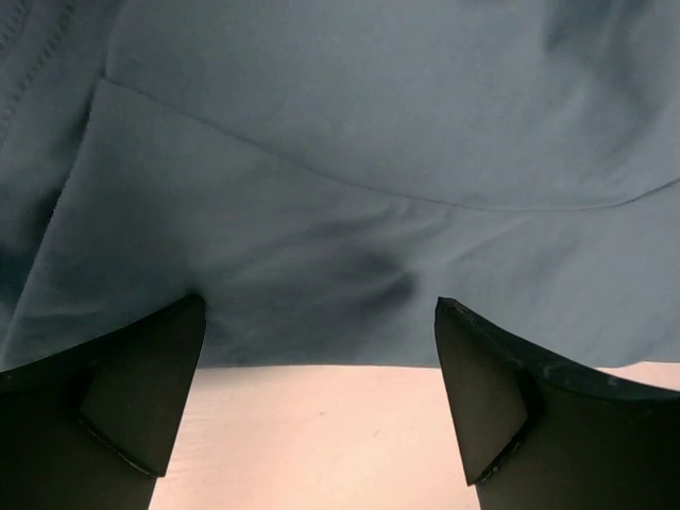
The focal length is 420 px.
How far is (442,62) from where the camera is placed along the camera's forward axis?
0.13 meters

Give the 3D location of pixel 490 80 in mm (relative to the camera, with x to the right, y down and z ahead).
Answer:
(53, -60, 138)

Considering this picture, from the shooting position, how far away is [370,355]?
198 mm

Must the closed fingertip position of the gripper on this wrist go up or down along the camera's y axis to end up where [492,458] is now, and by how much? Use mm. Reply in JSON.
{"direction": "down", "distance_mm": 29}

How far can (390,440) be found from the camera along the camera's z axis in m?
0.26

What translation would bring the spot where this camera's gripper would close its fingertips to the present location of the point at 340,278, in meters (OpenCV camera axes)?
(0.009, -0.009, 0.018)

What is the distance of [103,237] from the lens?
12.3 cm

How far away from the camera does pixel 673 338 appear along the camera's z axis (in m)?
0.30

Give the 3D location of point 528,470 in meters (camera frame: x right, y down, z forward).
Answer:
(0.037, 0.040, 0.078)

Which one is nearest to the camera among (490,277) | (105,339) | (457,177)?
(105,339)

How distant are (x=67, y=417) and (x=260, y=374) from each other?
0.11 meters

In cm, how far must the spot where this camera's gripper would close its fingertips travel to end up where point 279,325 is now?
2.8

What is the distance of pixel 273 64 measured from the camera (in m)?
0.11

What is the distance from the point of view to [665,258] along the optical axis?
237 mm

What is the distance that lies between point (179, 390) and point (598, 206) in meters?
0.19

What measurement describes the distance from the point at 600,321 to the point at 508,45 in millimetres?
195

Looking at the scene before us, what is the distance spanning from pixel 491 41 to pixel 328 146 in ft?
0.20

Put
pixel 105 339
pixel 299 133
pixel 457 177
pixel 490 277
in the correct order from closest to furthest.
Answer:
pixel 105 339 < pixel 299 133 < pixel 457 177 < pixel 490 277

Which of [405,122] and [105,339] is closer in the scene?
[105,339]

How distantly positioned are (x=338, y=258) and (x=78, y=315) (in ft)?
0.30

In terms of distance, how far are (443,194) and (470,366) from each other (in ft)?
0.24

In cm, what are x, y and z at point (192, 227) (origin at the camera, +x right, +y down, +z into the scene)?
(-4.4, -1.0, 13.2)

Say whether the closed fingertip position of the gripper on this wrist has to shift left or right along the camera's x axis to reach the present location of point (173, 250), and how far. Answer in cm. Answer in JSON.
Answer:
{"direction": "left", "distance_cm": 4.6}

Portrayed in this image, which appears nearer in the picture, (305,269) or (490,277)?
(305,269)

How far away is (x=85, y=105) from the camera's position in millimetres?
103

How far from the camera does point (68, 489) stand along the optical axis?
78mm

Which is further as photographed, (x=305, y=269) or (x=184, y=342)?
(x=305, y=269)
